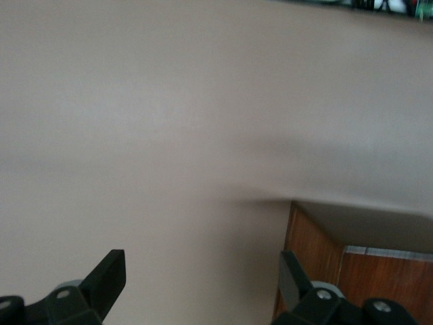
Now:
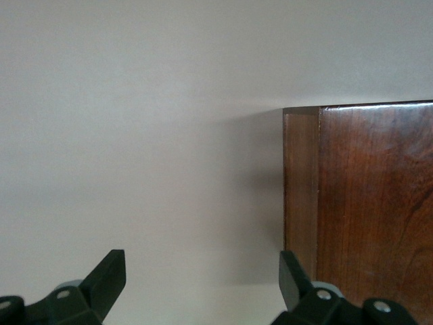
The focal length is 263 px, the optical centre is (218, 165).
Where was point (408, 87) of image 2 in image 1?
[422, 198]
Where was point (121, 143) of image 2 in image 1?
[112, 205]
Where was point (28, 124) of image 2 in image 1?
[12, 167]
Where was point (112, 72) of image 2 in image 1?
[116, 130]
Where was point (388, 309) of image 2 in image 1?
on the gripper
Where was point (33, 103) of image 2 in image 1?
[22, 147]
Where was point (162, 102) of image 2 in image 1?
[165, 170]
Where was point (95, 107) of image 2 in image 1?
[91, 162]
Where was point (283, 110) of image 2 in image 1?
[292, 202]
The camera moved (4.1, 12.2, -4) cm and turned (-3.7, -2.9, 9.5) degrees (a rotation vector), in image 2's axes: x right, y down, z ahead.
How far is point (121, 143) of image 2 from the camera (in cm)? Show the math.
Match in image 1: (112, 205)
Lens distortion: small
Without the rotation = (112, 205) rotated by (3.7, 2.9, -9.5) degrees = (134, 203)
Shift in y = 203 − 143 = 60 px
Pixels from centre = 203 − 165 = 38 px
Depth = (focal length × move down − pixels from centre × move ahead) / shift = (263 × 12.2 − 38 × (-4)) / 60 = (3208.6 − (-152)) / 60 = 3360.6 / 60 = 56.0 cm
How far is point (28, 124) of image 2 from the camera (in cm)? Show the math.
Match in image 1: (12, 167)
Lens distortion: small
Without the rotation = (12, 167) rotated by (3.7, 2.9, -9.5) degrees = (35, 182)
Shift in y = 182 − 124 = 58 px
Pixels from centre = 182 − 165 = 17 px
Depth = (focal length × move down − pixels from centre × move ahead) / shift = (263 × 12.2 − 17 × (-4)) / 58 = (3208.6 − (-68)) / 58 = 3276.6 / 58 = 56.5 cm
